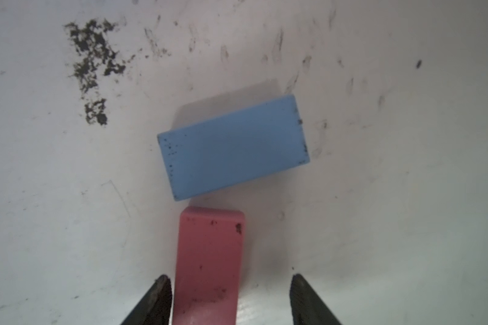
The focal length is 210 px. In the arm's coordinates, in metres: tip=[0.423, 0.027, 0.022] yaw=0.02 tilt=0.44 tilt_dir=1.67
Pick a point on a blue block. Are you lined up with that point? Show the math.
Blue block: at (245, 145)
Spot straight below the gripper: (232, 285)
Error right in the image ≈ 0.006 m
Error up in the image ≈ 0.060 m
Image right, in the arm's axes = (cos(yaw), sin(yaw)) = (cos(0.02), sin(0.02)) = (1.000, 0.020)
Image up, in the arm's axes = (-sin(yaw), cos(yaw)) = (-0.020, 1.000)
Move = error right × image right + error up × image up = 0.006 × (1.000, 0.020) + 0.060 × (-0.020, 1.000) = (0.005, 0.060) m
Target = tip + move = (0.423, 0.027) + (0.005, 0.060) = (0.428, 0.087) m
Distance to move = √(0.005² + 0.060²) = 0.060 m
Lined up (within 0.02 m)? 0.060 ≥ 0.02, so no
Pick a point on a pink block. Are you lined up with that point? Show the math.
Pink block: at (211, 228)
Spot straight below the gripper: (232, 285)
Error right in the image ≈ -0.008 m
Error up in the image ≈ 0.027 m
Image right, in the arm's axes = (cos(yaw), sin(yaw)) = (cos(0.02), sin(0.02)) = (1.000, 0.020)
Image up, in the arm's axes = (-sin(yaw), cos(yaw)) = (-0.020, 1.000)
Move = error right × image right + error up × image up = -0.008 × (1.000, 0.020) + 0.027 × (-0.020, 1.000) = (-0.009, 0.027) m
Target = tip + move = (0.423, 0.027) + (-0.009, 0.027) = (0.414, 0.054) m
Distance to move = √((-0.009)² + 0.027²) = 0.028 m
Lined up (within 0.02 m)? 0.028 ≥ 0.02, so no
